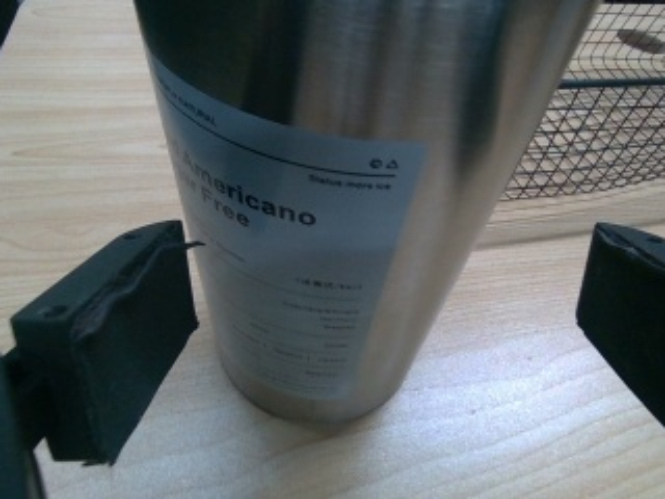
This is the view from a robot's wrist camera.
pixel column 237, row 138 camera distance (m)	0.077
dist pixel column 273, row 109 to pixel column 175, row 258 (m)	0.039
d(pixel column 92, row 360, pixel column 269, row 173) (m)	0.040
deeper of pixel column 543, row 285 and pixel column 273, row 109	pixel column 543, row 285
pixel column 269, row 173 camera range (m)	0.080
